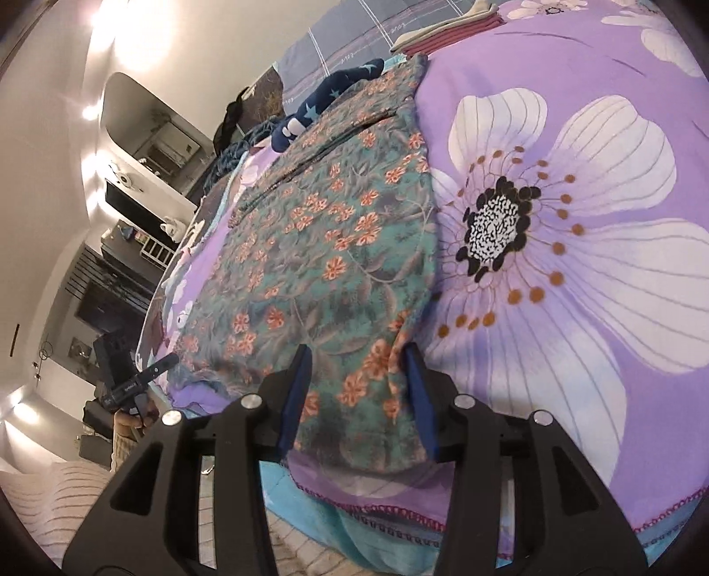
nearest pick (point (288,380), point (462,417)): point (462,417)
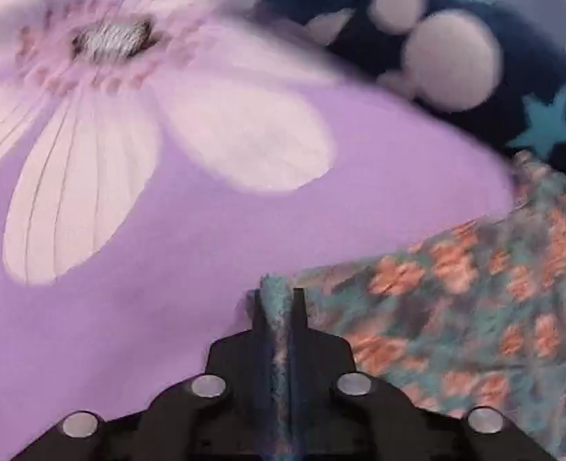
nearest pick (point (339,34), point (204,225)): point (204,225)
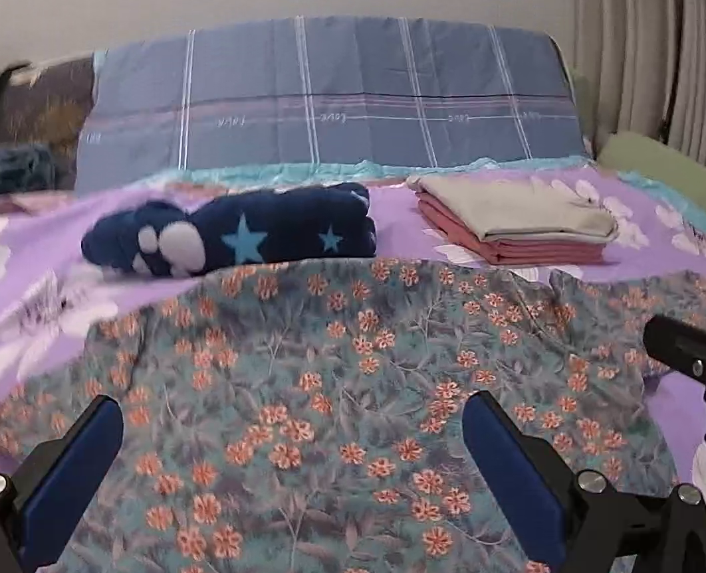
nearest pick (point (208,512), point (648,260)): point (208,512)
